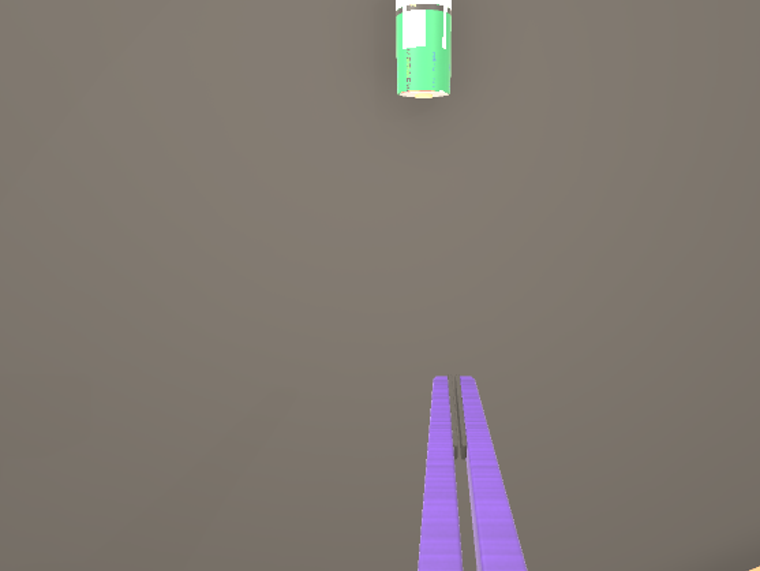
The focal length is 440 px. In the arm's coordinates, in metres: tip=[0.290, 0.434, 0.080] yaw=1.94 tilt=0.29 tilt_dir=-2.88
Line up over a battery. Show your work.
Battery: pixel (423, 33)
Spot straight below the gripper: (431, 276)
Error right in the picture ≈ -0.005 m
Error up in the picture ≈ 0.121 m
Picture right, in the arm's axes = (cos(yaw), sin(yaw)) = (cos(1.94), sin(1.94)) = (-0.361, 0.933)
Picture up, in the arm's axes = (-sin(yaw), cos(yaw)) = (-0.933, -0.361)
Move = error right * picture right + error up * picture up = -0.005 * (-0.361, 0.933) + 0.121 * (-0.933, -0.361) = (-0.111, -0.048) m
Goal = tip + move = (0.290, 0.434) + (-0.111, -0.048) = (0.179, 0.386) m
Distance to move = sqrt((-0.111)^2 + (-0.048)^2) = 0.121 m
Lined up before the move (within 0.02 m)? 0.121 >= 0.02, so no
